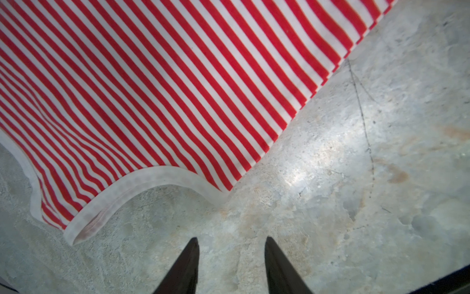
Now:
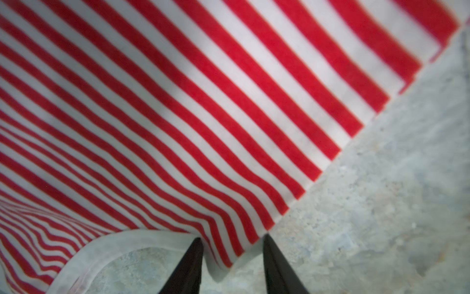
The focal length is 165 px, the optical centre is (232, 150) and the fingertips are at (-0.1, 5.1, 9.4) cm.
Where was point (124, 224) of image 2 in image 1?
[155, 160]
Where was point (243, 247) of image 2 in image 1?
[231, 183]
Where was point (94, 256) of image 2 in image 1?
[123, 189]
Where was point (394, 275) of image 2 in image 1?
[336, 220]
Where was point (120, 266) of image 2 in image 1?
[136, 206]
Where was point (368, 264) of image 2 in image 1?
[319, 208]
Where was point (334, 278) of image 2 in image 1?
[297, 222]
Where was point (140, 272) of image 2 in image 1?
[152, 213]
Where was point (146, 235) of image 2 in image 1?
[170, 171]
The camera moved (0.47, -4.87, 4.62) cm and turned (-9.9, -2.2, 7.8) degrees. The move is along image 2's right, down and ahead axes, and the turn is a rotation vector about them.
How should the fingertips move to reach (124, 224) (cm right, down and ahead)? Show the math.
Same point in image 1: (155, 160)
Lens distortion: small
Corrected for the turn = (155, 160) rotated by (9.9, 2.2, -7.8) degrees = (163, 141)
Parallax in y = 141 - 224 = -83 px
Pixels from centre = 141 - 150 = -9 px
Depth = (focal length * move down - pixels from centre * move ahead) / parallax = (165 * (-4.87) - (-9) * 4.62) / (-83) = (-803.55 - (-41.58)) / (-83) = -761.97 / (-83) = 9.2 cm
Right of the camera: about -6.0 cm
Down from the camera: about 3.8 cm
Offset = (right, down, depth) - fingertips = (-6.0, 3.8, 9.2) - (-0.1, 5.1, 9.4) = (-5.9, -1.3, -0.2) cm
Between the fingers? no
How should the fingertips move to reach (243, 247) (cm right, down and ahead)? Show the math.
Same point in image 1: (231, 183)
Lens distortion: small
Corrected for the turn = (231, 183) rotated by (9.9, 2.2, -7.8) degrees = (240, 154)
Parallax in y = 154 - 247 = -93 px
Pixels from centre = 154 - 150 = 4 px
Depth = (focal length * move down - pixels from centre * move ahead) / parallax = (165 * (-4.87) - 4 * 4.62) / (-93) = (-803.55 - 18.48) / (-93) = -822.03 / (-93) = 8.8 cm
Right of the camera: about 0.6 cm
Down from the camera: about 4.9 cm
Offset = (right, down, depth) - fingertips = (0.6, 4.9, 8.8) - (-0.1, 5.1, 9.4) = (0.7, -0.2, -0.6) cm
Between the fingers? yes
